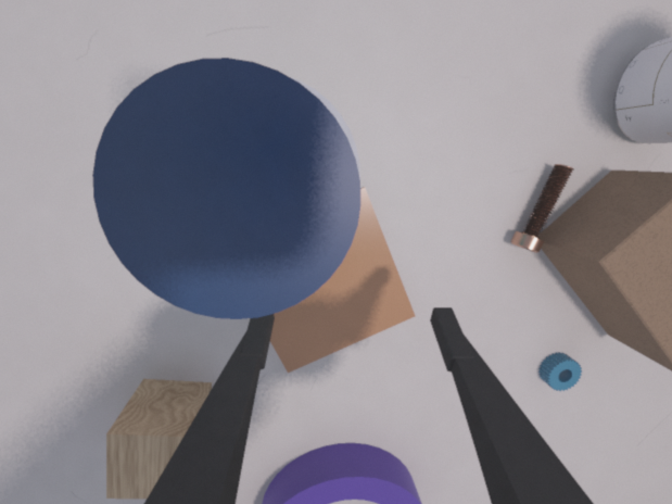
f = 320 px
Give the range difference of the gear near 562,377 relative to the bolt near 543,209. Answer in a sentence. Along the optical axis, the gear near 562,377 is offset behind the bolt near 543,209 by 0.044 meters.
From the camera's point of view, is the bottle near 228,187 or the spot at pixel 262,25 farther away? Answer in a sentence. For the spot at pixel 262,25 versus the bottle near 228,187, the deeper object is the spot at pixel 262,25.
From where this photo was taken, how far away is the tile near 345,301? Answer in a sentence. The distance between the lens and the tile near 345,301 is 0.190 meters.
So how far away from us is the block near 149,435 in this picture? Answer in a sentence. The distance between the lens and the block near 149,435 is 0.156 meters.
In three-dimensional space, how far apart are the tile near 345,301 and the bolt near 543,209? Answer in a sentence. The tile near 345,301 and the bolt near 543,209 sit about 0.122 meters from each other.
